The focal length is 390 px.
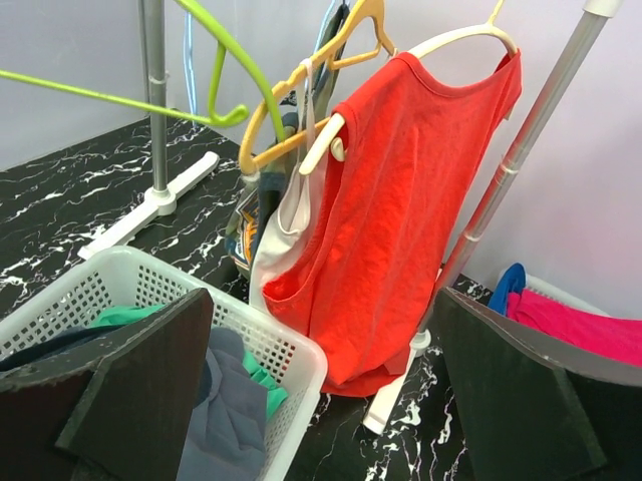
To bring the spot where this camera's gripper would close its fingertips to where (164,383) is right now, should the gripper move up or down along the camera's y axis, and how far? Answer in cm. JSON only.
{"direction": "down", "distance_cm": 1.8}

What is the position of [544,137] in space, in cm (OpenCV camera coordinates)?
(34.9, -17.0, 61.9)

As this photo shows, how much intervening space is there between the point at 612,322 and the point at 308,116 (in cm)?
61.5

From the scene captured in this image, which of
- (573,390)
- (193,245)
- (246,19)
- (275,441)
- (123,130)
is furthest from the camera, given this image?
(123,130)

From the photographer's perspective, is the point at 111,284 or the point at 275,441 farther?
the point at 111,284

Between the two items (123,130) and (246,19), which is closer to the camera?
(246,19)

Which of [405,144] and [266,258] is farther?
[266,258]

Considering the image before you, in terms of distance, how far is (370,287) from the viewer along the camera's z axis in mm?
459

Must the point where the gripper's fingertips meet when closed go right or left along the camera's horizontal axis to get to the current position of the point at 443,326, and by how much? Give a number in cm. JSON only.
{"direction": "right", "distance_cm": 4.4}

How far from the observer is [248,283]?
68.8 cm

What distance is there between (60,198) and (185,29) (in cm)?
43.7

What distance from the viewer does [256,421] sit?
0.442 metres

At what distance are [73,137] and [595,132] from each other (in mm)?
984

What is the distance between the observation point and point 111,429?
0.080m

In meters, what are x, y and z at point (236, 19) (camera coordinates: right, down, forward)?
(-0.179, -0.454, 0.783)

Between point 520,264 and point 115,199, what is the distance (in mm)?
757

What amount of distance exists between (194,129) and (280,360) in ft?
2.204

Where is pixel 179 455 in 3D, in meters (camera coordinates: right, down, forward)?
(-0.044, 0.063, 0.116)

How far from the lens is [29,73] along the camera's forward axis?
740 millimetres

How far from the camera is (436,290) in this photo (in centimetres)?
57.0

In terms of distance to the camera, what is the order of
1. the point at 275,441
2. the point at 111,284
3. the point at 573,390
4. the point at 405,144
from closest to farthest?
the point at 573,390
the point at 405,144
the point at 275,441
the point at 111,284

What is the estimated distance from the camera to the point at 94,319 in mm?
534

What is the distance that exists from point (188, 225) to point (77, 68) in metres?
0.424

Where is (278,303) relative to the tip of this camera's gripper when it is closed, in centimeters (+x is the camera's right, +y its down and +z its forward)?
(-5.3, 4.9, 31.5)

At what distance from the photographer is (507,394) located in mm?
90

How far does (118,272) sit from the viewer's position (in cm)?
54.9

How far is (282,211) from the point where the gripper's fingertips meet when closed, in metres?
0.274
